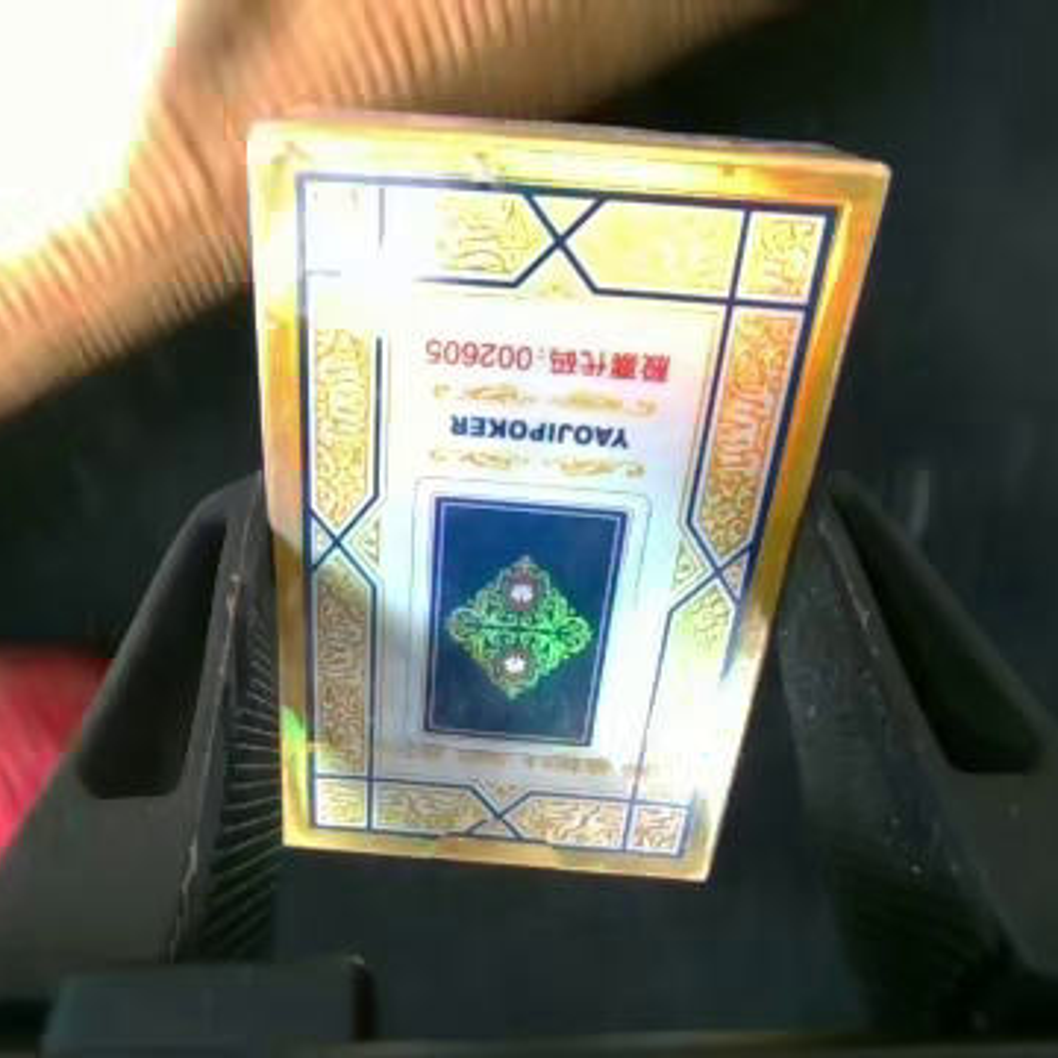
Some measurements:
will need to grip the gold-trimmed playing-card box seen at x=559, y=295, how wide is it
Just about 58 mm.

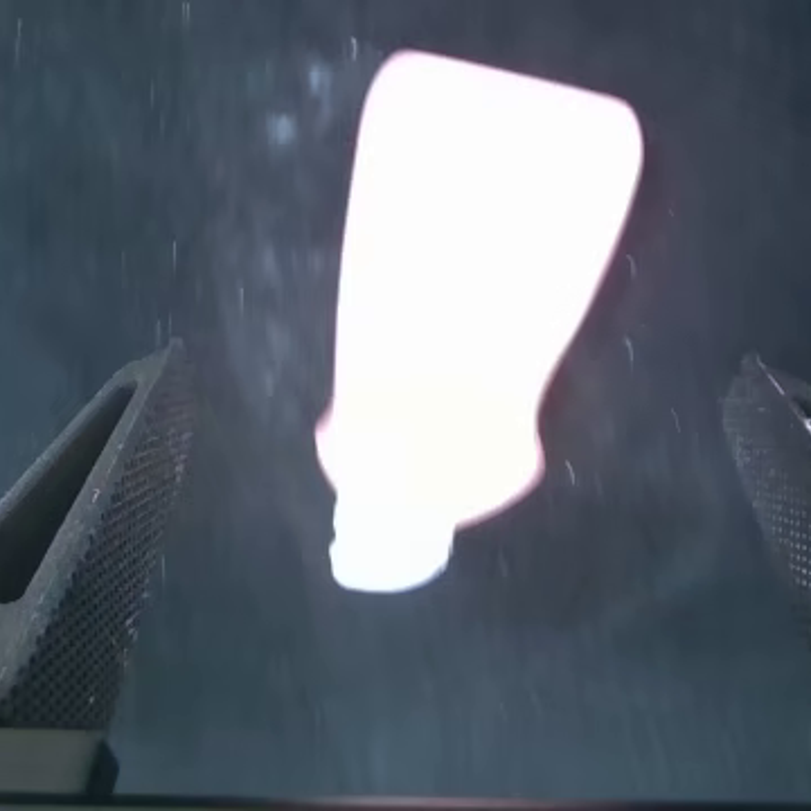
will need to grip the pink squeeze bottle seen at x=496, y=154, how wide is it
Just about 47 mm.

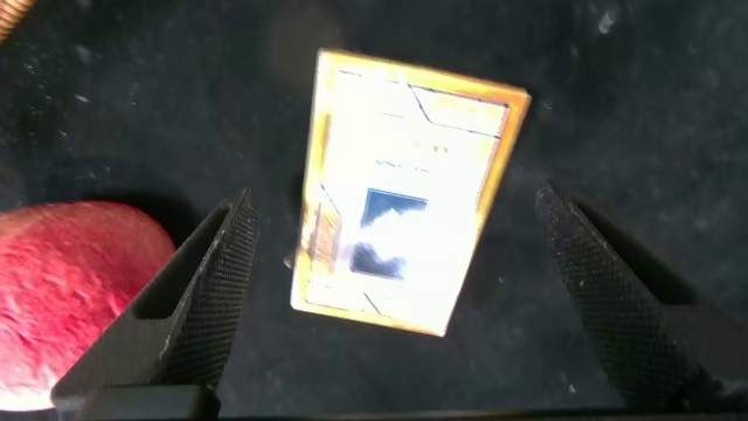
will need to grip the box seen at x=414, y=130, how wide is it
Just about 63 mm.

